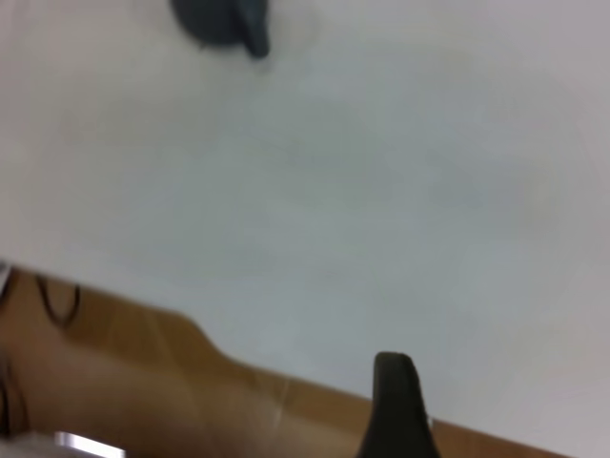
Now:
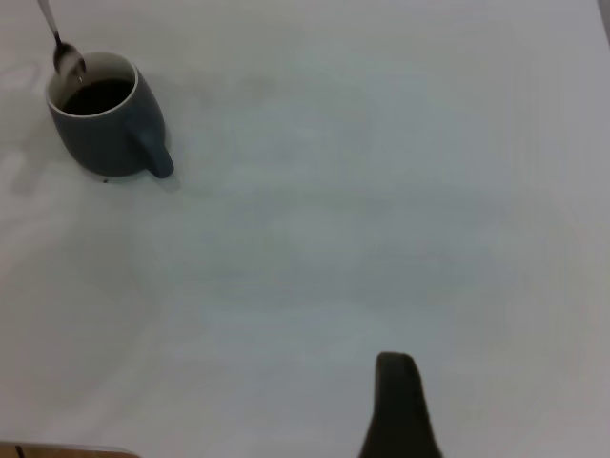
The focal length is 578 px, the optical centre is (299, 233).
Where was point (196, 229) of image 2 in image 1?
[280, 118]
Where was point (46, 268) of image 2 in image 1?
[135, 126]
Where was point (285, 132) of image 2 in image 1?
[389, 31]
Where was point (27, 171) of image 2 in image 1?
[128, 23]
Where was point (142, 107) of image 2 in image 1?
out of view
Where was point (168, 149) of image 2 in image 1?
[267, 27]
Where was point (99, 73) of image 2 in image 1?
out of view
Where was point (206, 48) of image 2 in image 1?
out of view
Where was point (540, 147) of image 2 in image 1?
out of view
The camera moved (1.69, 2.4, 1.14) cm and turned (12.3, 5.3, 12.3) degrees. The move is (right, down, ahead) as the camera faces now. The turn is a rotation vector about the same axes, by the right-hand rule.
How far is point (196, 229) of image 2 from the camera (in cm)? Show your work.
Match in image 1: (280, 118)
Lens distortion: small
Without the rotation = (280, 118) rotated by (-12.3, -5.3, -12.3) degrees = (217, 255)
Parallax in y = 255 - 229 = 26 px
Pixels from centre = 255 - 233 = 22 px
Depth = (focal length * move down - pixels from centre * move ahead) / parallax = (578 * 2.4 - 22 * 1.14) / 26 = (1387.2 - 25.08) / 26 = 1362.12 / 26 = 52.4 cm
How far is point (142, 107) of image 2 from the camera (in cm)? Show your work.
Match in image 1: out of view, so can't triangulate
Depth ≈ 51.7 cm
